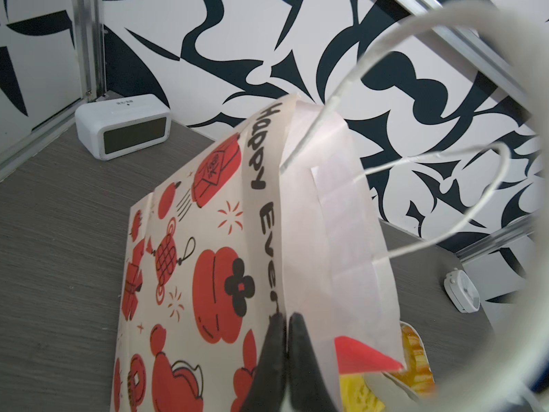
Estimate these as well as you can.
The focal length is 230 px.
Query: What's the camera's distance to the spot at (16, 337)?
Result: I'd say 10.0 in.
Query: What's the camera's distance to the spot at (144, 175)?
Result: I'd say 16.5 in.
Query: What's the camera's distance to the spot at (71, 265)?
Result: I'd say 12.0 in.
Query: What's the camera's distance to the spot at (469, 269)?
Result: I'd say 31.3 in.
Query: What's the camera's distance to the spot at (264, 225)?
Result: I'd say 4.3 in.
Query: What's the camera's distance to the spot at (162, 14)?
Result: I'd say 16.4 in.
